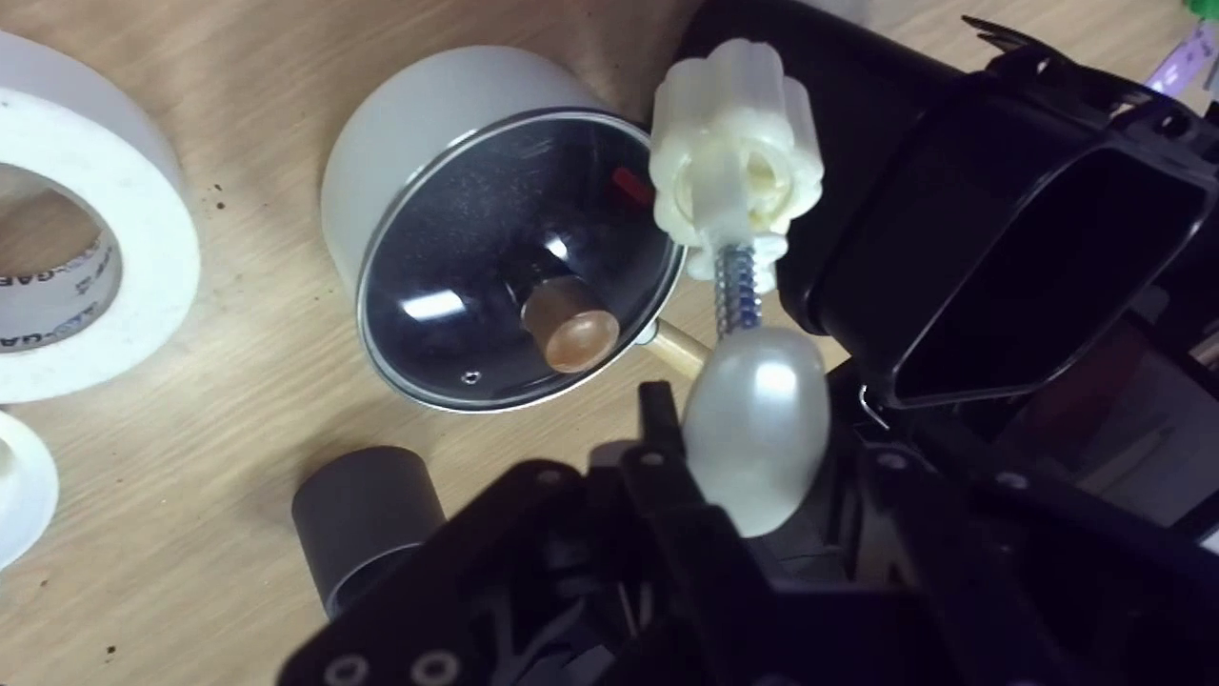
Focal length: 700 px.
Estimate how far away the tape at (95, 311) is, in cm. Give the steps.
Physical size ≈ 12.5 cm
Edge pixels: (99, 75), (99, 382)
Size in pixels = 382 - 75 = 307 px
Depth = focal length * physical size / size in pixels = 700 * 12.5 / 307 = 28.5 cm
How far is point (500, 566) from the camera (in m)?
0.098
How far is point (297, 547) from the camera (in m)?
0.514
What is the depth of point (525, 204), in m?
0.330
